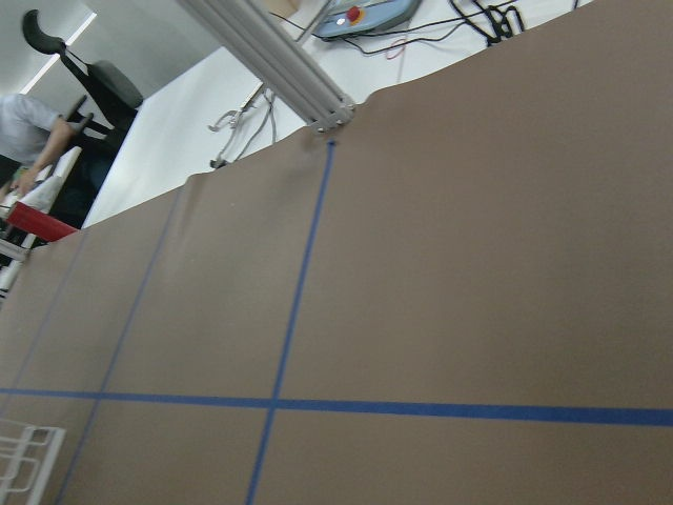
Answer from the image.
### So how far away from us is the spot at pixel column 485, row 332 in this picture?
39.7 cm

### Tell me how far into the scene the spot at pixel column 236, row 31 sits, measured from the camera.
55.2 cm

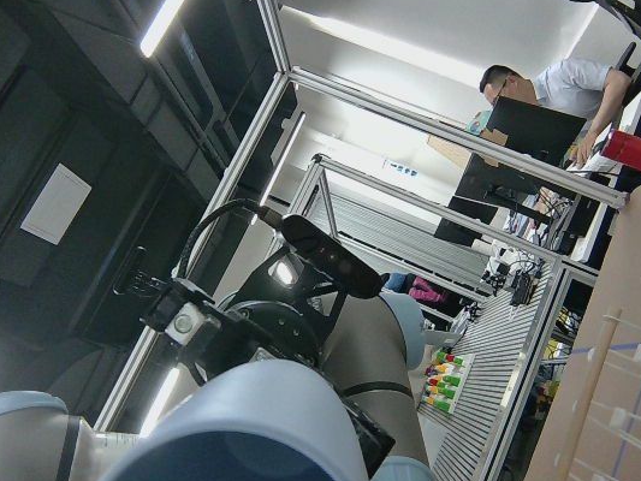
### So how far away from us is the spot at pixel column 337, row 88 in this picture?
144.2 cm

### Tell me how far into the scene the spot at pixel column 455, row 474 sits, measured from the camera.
196.7 cm

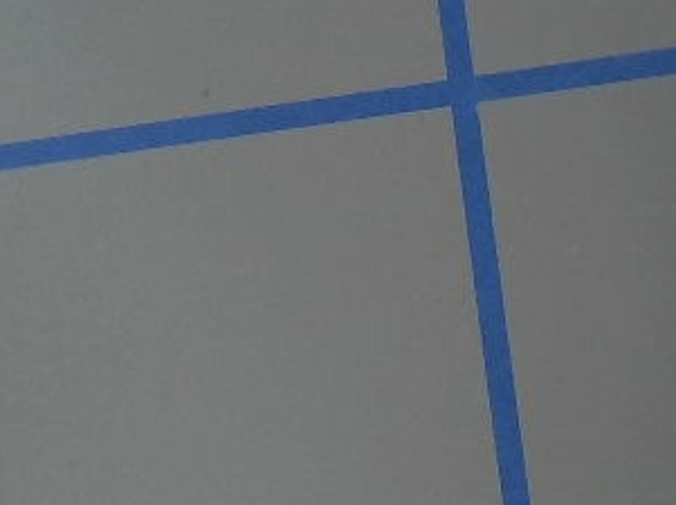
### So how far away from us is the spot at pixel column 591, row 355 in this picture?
39.4 cm

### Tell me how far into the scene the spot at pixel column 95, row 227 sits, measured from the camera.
42.5 cm

